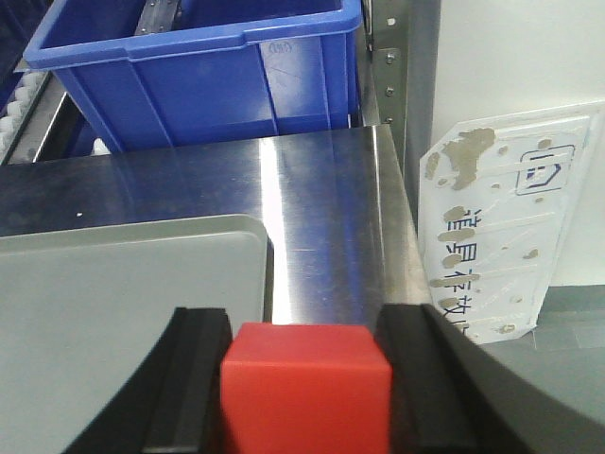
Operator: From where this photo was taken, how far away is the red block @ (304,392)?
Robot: 0.091 m
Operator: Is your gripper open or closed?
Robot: It is partly closed, with a red object between its dark fingers.
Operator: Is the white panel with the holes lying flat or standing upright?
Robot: It is standing upright.
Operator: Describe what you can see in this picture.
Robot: A blurry red object sits between two dark gripper fingers above a metal surface with a flat grey tray on the left, a blue bin behind it and a white panel with irregular holes on the right.
